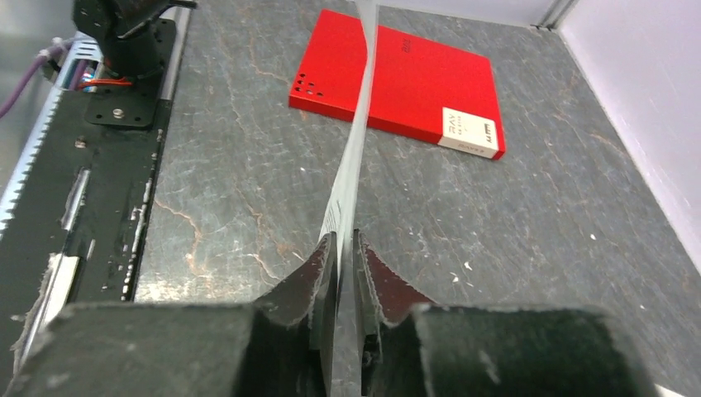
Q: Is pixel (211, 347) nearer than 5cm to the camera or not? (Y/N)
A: Y
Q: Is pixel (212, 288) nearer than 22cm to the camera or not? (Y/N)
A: N
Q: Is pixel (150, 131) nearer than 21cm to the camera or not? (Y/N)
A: N
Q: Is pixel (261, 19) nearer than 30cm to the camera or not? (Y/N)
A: N
